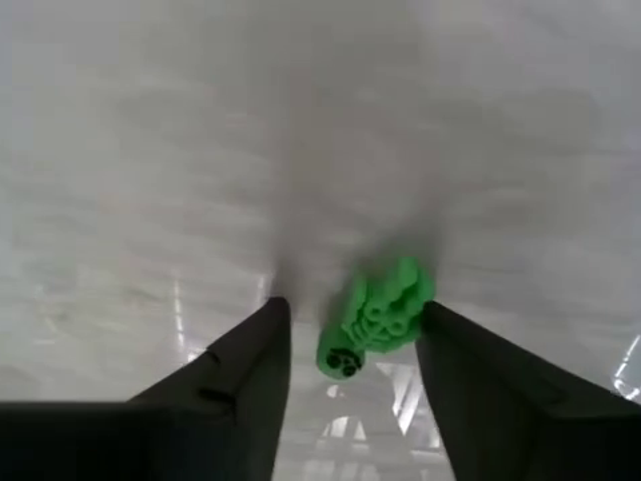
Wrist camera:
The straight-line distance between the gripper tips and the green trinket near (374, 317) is 11 mm.
